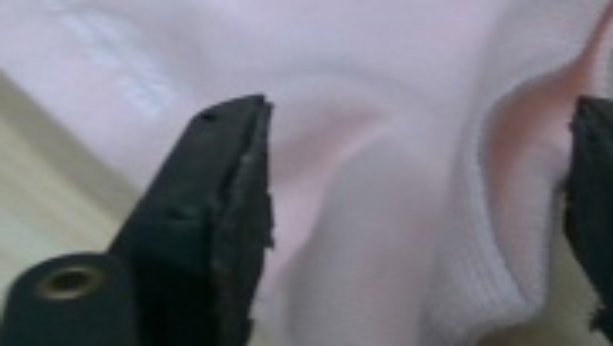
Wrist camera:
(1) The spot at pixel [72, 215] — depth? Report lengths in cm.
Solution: 14.9 centimeters
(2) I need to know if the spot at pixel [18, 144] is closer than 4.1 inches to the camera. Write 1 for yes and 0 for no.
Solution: 0
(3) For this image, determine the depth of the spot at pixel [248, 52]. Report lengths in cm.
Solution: 13.5 centimeters
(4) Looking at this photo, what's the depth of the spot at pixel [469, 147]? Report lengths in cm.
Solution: 9.9 centimeters
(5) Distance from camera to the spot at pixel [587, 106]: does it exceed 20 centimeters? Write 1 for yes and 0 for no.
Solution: 0
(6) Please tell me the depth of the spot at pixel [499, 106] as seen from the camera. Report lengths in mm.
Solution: 100 millimeters
